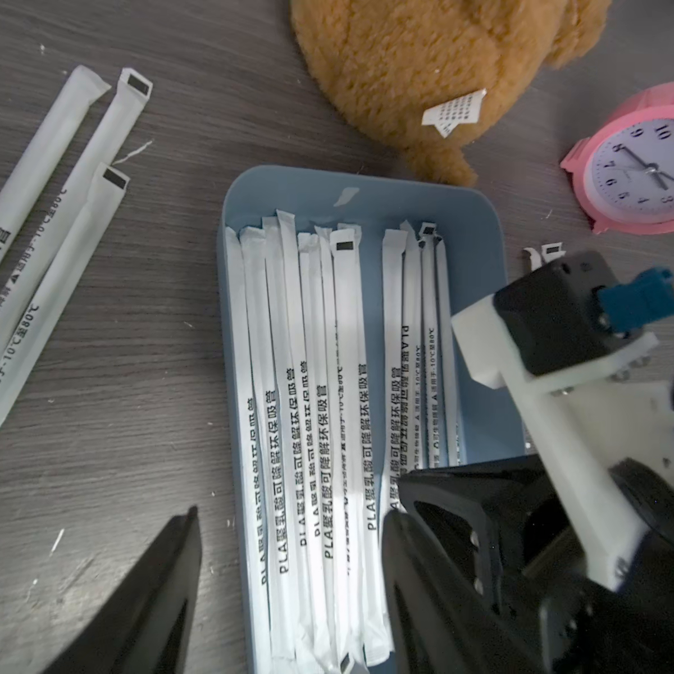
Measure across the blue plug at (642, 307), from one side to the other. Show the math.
Real size ~ 1.3 cm
Edges: (632, 280), (649, 323)
Apparent size = sqrt((649 - 632)**2 + (323 - 280)**2) = 46 px
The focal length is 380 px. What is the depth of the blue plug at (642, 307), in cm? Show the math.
Distance from the camera = focal length * real size / apparent size = 380 * 1.3 / 46 = 10.7 cm
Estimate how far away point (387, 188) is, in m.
0.213
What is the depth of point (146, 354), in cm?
18.8
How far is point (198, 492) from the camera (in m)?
0.193
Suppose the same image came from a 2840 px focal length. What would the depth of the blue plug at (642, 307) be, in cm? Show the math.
Distance from the camera = focal length * real size / apparent size = 2840 * 1.3 / 46 = 80.3 cm
